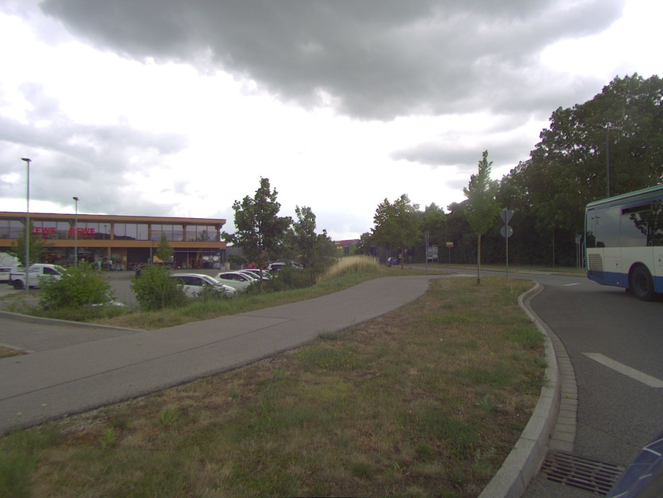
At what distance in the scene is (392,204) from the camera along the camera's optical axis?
40.0 metres

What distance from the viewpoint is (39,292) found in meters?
11.7

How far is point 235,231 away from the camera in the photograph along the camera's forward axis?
20.6m

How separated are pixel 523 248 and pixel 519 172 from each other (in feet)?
69.8

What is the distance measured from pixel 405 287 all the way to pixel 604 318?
24.1 ft

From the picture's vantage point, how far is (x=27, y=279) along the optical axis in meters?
30.3

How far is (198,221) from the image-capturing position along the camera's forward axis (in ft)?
227

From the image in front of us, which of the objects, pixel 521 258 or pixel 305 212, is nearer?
pixel 305 212

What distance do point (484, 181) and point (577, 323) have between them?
961 cm

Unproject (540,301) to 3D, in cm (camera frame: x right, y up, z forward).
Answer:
(583, -139, 1156)

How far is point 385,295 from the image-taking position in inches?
501

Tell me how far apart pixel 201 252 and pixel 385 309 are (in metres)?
65.2

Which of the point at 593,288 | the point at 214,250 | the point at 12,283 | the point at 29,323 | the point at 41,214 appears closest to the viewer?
the point at 29,323

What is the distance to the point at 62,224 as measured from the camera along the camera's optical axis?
61.8m

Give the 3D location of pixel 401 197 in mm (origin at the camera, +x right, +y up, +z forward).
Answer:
(5845, 4170, 34482)

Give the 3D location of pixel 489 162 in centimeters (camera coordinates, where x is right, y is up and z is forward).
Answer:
(648, 341, 1689)

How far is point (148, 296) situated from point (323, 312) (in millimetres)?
5786

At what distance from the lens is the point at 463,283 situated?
17266 millimetres

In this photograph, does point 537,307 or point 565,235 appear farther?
point 565,235

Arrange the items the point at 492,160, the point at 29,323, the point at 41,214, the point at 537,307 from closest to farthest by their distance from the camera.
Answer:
the point at 29,323 < the point at 537,307 < the point at 492,160 < the point at 41,214

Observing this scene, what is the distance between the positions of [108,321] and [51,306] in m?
3.27

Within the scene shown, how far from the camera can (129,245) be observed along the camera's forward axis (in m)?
57.8

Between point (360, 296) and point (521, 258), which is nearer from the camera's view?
point (360, 296)
